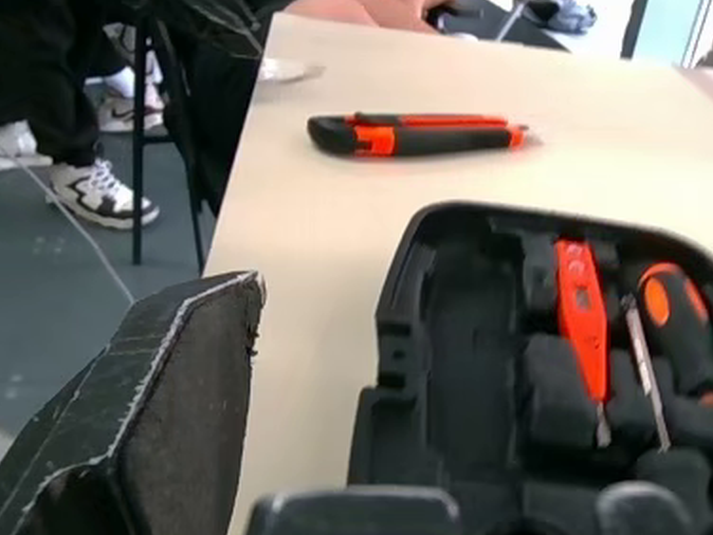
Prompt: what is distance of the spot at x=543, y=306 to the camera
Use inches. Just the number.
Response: 11.5

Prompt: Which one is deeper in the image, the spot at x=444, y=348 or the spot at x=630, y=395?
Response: spot at x=444, y=348

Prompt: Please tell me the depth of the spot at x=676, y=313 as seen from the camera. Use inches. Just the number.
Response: 11.3

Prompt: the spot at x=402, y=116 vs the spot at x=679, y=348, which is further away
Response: spot at x=402, y=116

